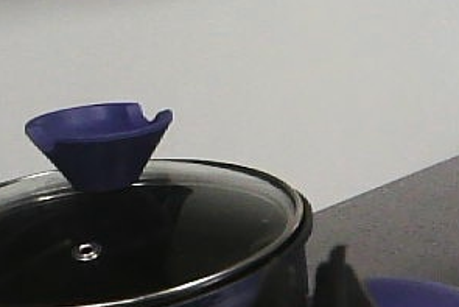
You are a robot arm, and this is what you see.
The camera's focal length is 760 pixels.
Can you confirm whether the blue cone knob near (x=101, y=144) is narrower than 0.027 metres? Answer in JSON.
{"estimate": false}
left or right: which way must the blue cone knob shift to be centred horizontally in the frame? Answer in JSON.
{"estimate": "right"}
